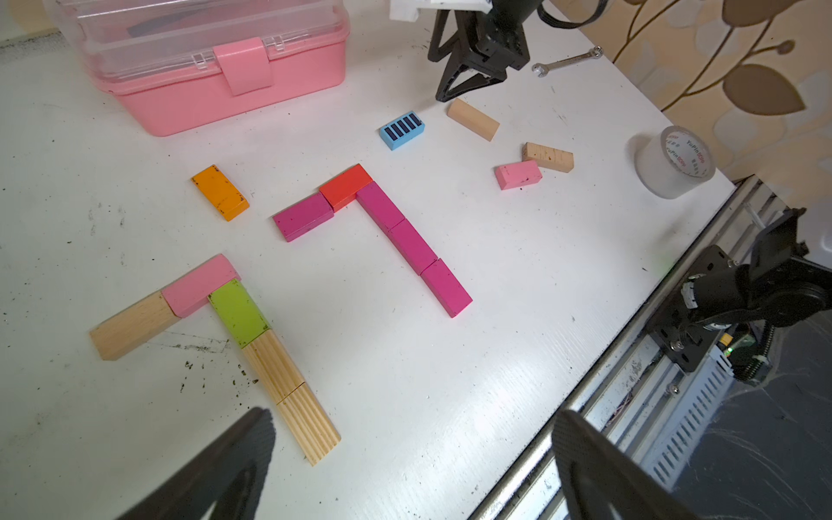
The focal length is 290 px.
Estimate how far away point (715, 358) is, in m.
0.370
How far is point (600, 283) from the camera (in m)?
0.379
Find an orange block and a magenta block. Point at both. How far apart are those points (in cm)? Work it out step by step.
Orange block: at (223, 196), depth ~ 31.2 cm
Magenta block: at (299, 219), depth ~ 32.0 cm
Offset across the image ~ 8.1 cm
Depth offset = 32.0 - 31.2 = 0.8 cm
Total distance = sqrt(offset across the image**2 + depth offset**2) = sqrt(8.1**2 + 0.8**2) = 8.1 cm
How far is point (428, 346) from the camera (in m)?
0.313
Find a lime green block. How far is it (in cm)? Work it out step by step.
Pixel: (244, 320)
Edges: (221, 287), (256, 338)
Size in the image = sqrt((256 - 221)**2 + (338 - 287)**2) = 62 px
Real size ~ 5.9 cm
Distance = focal length * real size / size in the image = 290 * 5.9 / 62 = 27.6 cm
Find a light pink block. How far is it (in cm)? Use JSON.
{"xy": [186, 293], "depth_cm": 27.6}
